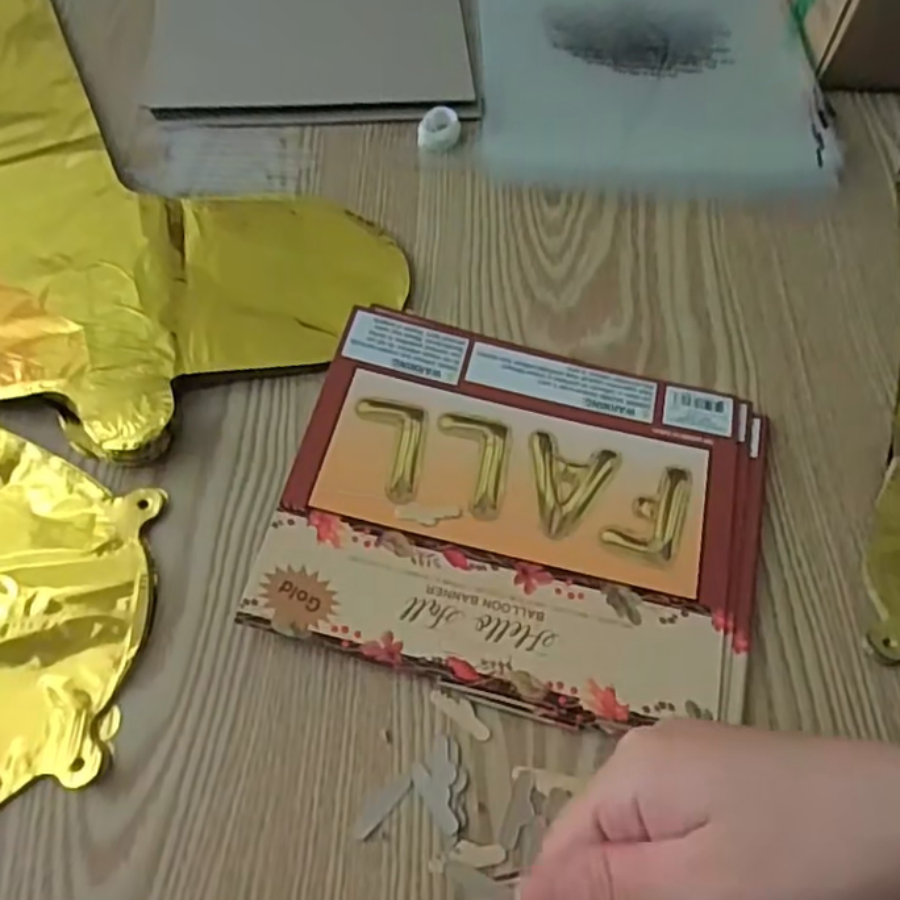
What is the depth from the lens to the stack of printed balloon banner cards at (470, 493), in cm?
35.1
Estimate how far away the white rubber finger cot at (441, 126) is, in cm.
46.8
